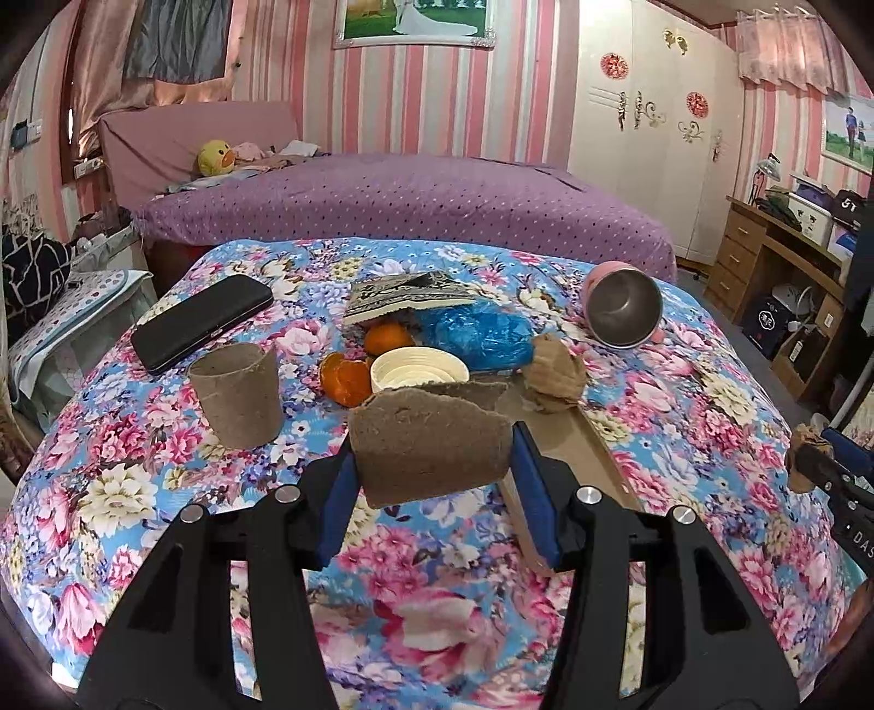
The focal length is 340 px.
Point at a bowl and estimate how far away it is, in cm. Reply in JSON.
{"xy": [417, 368], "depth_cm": 21.9}
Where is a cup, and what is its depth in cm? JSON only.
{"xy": [237, 395], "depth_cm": 16.1}
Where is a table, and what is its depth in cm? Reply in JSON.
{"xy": [163, 491], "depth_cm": 13.8}
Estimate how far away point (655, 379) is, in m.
0.250
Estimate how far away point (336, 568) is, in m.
0.129
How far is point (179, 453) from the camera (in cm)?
16.6
